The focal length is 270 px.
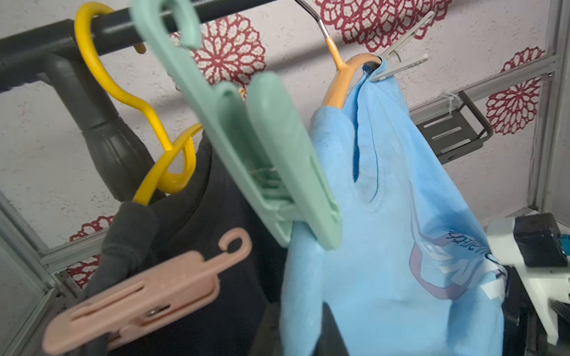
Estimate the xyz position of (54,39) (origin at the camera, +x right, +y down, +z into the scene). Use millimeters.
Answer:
(-126, -72, 156)

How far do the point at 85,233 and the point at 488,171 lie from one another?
0.965 m

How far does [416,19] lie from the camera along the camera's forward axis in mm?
522

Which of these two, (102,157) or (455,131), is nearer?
(102,157)

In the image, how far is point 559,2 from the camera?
0.567 meters

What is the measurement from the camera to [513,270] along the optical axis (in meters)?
0.234

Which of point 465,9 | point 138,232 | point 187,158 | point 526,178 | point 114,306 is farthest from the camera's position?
point 526,178

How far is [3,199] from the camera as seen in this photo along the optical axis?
1.587ft

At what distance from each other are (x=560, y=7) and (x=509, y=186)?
436 mm

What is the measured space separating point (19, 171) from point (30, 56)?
441 millimetres

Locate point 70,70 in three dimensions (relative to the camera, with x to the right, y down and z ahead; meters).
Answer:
(-0.123, -0.059, 0.164)

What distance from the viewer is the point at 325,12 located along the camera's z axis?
0.479 metres

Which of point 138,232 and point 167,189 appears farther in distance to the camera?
point 167,189

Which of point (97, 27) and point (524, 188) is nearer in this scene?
point (97, 27)

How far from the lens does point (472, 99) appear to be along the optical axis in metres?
0.613

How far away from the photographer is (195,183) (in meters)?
0.219

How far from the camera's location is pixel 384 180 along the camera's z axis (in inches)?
8.18

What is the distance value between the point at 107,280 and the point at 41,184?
20.31 inches

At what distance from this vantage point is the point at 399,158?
0.241m

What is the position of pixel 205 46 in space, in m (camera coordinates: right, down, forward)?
(-0.132, -0.207, 0.456)

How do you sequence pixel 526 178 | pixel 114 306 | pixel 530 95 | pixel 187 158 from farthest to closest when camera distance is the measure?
pixel 526 178
pixel 530 95
pixel 187 158
pixel 114 306

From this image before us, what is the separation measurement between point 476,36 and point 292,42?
0.431 metres

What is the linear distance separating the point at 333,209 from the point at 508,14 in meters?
0.773
